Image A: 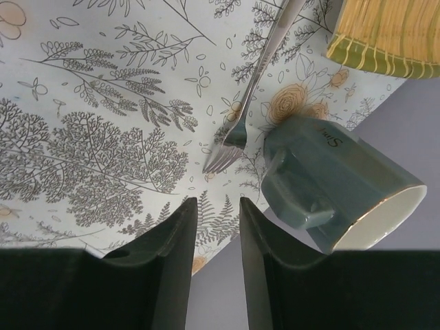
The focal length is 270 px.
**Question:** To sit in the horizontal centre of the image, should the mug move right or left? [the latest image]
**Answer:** left

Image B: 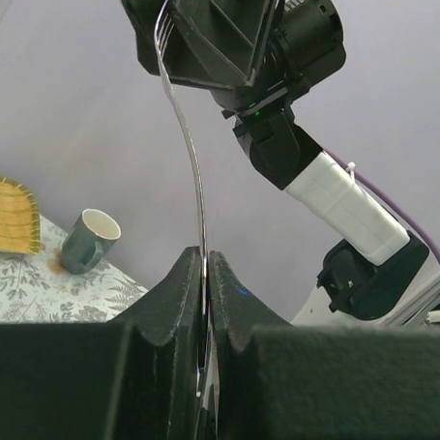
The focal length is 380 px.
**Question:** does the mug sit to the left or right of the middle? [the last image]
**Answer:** left

